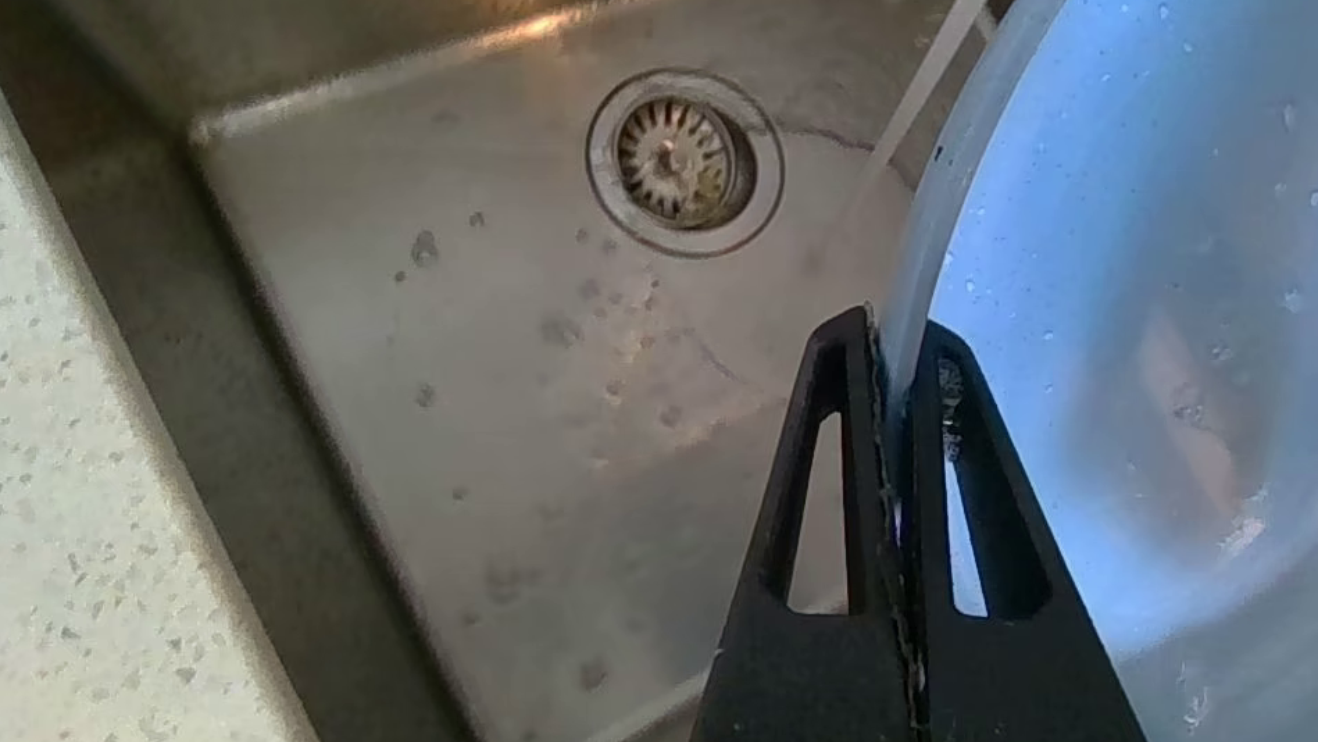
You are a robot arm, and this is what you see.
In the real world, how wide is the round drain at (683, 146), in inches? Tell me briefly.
From the image, the width of the round drain at (683, 146) is estimated at 4.8in.
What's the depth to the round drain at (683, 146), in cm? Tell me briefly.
From where the picture was taken, the round drain at (683, 146) is about 55.8cm away.
